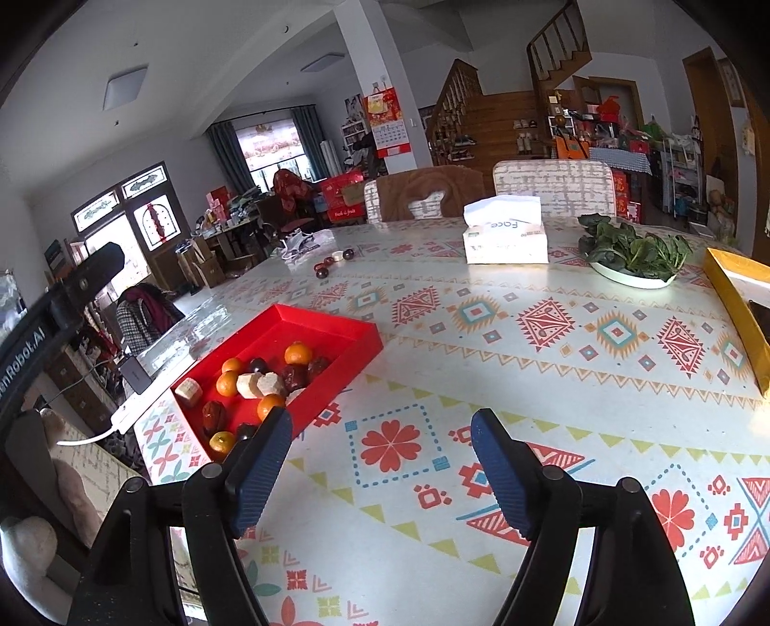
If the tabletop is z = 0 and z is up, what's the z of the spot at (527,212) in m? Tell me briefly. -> The spot at (527,212) is 0.078 metres above the tabletop.
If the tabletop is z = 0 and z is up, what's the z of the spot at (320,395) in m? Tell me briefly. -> Measured up from the tabletop, the spot at (320,395) is at 0.018 metres.
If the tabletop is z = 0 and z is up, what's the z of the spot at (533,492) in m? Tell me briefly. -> The spot at (533,492) is 0.130 metres above the tabletop.
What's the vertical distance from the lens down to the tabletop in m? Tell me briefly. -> The lens's height over the tabletop is 0.213 metres.
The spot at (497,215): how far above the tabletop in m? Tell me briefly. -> The spot at (497,215) is 0.075 metres above the tabletop.
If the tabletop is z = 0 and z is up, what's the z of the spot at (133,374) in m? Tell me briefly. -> Relative to the tabletop, the height of the spot at (133,374) is 0.062 metres.
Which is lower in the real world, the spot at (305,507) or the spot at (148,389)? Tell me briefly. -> Of the spot at (305,507) and the spot at (148,389), the spot at (305,507) is lower.
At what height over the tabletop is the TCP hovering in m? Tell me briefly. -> To bring its tips level with the tabletop, the hand must descend 0.113 metres.
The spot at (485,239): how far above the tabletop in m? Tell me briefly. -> Measured up from the tabletop, the spot at (485,239) is at 0.046 metres.
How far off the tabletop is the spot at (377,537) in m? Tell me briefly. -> The spot at (377,537) is 0.000 metres above the tabletop.
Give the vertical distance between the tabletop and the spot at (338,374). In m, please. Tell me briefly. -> Relative to the tabletop, the height of the spot at (338,374) is 0.021 metres.
